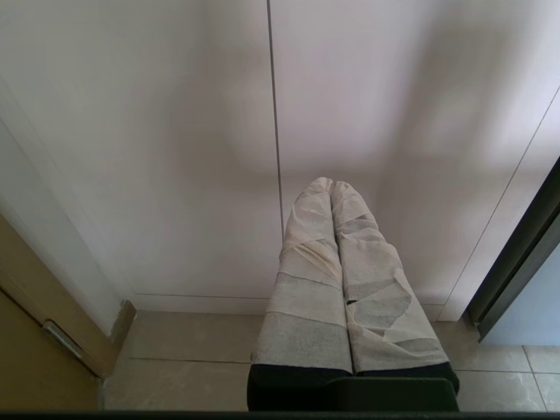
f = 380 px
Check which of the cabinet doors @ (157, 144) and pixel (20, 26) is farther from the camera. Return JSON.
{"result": "cabinet doors @ (157, 144)"}
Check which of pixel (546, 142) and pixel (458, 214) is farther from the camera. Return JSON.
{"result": "pixel (458, 214)"}
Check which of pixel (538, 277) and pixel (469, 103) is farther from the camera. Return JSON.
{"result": "pixel (538, 277)"}
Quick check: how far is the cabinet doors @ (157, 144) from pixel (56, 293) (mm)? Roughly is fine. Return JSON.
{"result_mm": 410}
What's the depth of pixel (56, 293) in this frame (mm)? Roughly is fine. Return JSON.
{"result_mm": 848}
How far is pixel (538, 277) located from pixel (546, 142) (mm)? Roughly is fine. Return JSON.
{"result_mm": 332}
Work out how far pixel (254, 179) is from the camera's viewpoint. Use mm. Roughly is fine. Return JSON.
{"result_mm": 796}
